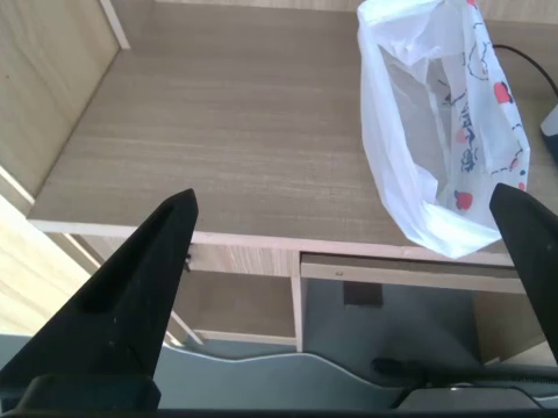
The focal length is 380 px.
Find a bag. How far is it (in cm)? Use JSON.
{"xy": [445, 128], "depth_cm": 52.6}
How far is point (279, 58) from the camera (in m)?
0.606
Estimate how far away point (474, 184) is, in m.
0.451
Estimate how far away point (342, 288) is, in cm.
114.2
